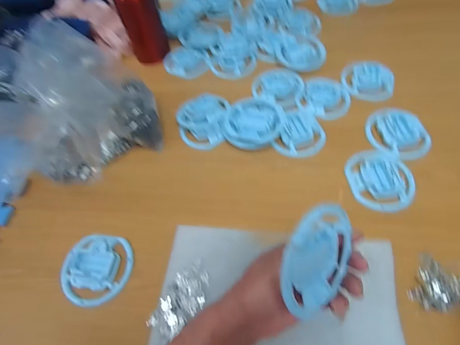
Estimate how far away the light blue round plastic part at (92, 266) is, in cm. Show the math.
Edges: (60, 271), (132, 270)
True size: about 10.5 cm
Apparent size = sqrt((132 - 60)^2 + (271 - 270)^2) = 72 px
Focal length: about 270 px
Depth = focal length * true size / apparent size = 270 * 10.5 / 72 = 39.4 cm
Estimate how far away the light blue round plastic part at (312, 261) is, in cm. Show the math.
Edges: (331, 203), (301, 319)
True size: about 11.4 cm
Apparent size = sqrt((331 - 301)^2 + (319 - 203)^2) = 120 px
Depth = focal length * true size / apparent size = 270 * 11.4 / 120 = 25.6 cm
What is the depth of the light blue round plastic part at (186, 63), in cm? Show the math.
Edges: (163, 63), (206, 63)
True size: about 10.1 cm
Apparent size = 206 - 163 = 43 px
Depth = focal length * true size / apparent size = 270 * 10.1 / 43 = 63.4 cm
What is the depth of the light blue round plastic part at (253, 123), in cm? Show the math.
Edges: (223, 123), (282, 123)
True size: about 10.7 cm
Apparent size = 282 - 223 = 59 px
Depth = focal length * true size / apparent size = 270 * 10.7 / 59 = 49.0 cm
